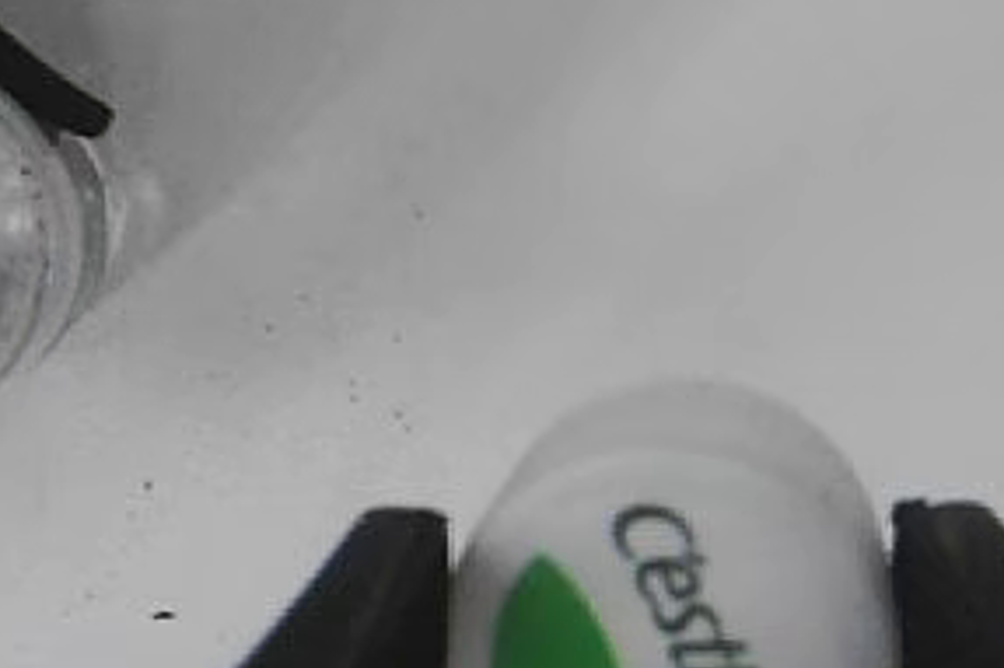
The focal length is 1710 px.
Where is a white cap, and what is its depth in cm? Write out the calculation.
Pixel: (673, 613)
Edge pixels: (453, 634), (893, 634)
Size in the image = 893 − 453 = 440 px
True size ≈ 2.9 cm
Depth = focal length × true size / size in the image = 1710 × 2.9 / 440 = 11.3 cm
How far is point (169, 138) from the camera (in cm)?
33.5
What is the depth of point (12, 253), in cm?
23.1
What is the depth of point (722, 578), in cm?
10.9
